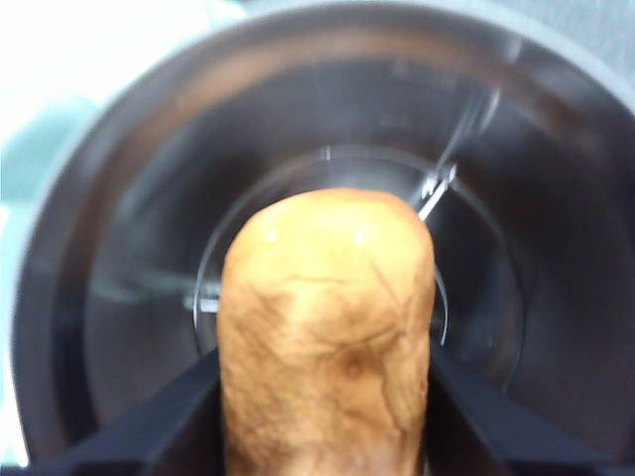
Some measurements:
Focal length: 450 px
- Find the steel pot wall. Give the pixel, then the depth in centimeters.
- <536, 198>, 12.7 centimetres
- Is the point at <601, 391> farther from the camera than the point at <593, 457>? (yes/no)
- yes
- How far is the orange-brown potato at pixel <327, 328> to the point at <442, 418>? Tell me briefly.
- Straight line: 3.2 centimetres.
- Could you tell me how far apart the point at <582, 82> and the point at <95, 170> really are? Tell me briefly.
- roughly 12.8 centimetres
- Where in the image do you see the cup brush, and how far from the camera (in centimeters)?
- I can't find the cup brush in this picture.
